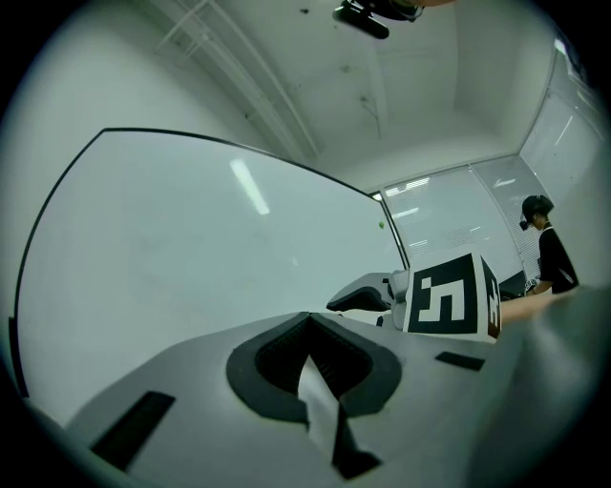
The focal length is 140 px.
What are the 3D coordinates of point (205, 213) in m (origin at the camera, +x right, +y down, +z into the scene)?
(-0.191, -0.053, 0.238)

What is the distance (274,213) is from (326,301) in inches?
9.01

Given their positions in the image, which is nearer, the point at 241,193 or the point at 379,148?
the point at 241,193

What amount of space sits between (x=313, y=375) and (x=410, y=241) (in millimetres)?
1513

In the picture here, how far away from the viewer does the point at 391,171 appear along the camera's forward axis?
1.522m

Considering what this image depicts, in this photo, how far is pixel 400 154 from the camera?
1.504 m

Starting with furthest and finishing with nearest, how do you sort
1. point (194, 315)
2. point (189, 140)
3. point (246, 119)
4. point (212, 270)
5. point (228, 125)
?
point (246, 119) → point (228, 125) → point (189, 140) → point (212, 270) → point (194, 315)

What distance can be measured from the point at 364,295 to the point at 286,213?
245mm

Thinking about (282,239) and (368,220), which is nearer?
(282,239)

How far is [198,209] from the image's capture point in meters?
0.233

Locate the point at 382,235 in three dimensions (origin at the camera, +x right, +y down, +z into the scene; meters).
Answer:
(0.305, -0.025, 0.545)

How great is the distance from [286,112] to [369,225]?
194.1 cm

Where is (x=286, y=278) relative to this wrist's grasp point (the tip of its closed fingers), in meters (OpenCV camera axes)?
(-0.047, 0.018, 0.162)

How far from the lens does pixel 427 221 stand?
1243 millimetres

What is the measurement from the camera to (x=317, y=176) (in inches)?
18.69

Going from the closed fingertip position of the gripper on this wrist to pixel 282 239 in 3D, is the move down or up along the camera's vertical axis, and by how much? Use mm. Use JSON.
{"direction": "up", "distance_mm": 58}

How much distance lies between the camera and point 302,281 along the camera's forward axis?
0.285 metres

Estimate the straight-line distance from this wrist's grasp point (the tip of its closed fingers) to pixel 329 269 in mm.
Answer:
230

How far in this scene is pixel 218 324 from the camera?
180 mm

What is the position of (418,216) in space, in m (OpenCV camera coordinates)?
(1.181, -0.267, 1.293)

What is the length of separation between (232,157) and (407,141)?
7.398 feet

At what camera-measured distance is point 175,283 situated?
0.558ft

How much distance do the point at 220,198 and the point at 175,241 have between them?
12.2cm

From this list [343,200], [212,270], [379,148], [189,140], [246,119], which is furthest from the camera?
[379,148]

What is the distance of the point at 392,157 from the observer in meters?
1.546

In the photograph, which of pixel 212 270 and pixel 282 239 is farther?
pixel 282 239

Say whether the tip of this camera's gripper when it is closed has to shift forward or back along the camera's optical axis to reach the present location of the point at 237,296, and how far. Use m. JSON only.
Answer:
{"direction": "forward", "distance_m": 0.103}
